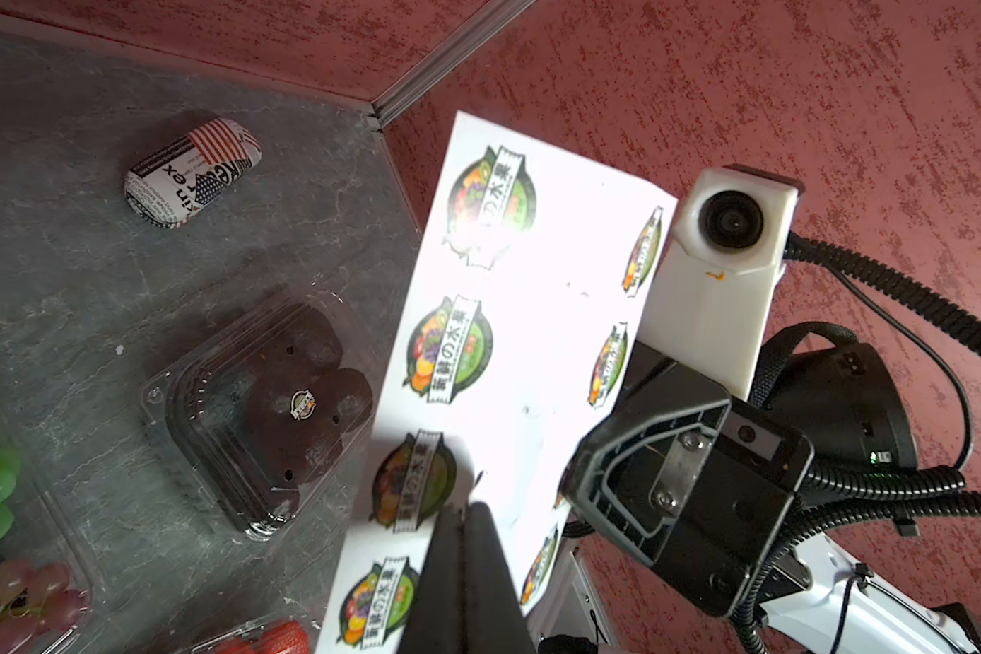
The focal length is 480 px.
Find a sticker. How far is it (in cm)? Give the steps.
Location: (451, 336)
Opposite edges: (416, 392), (480, 310)
Apparent size = √((480 − 416)² + (392 − 310)²) = 104 px
True size ≈ 2.0 cm
Distance = focal length × true size / apparent size = 480 × 2.0 / 104 = 9.2 cm
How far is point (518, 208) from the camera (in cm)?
9.7
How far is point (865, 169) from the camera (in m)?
0.57
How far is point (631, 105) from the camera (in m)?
0.69
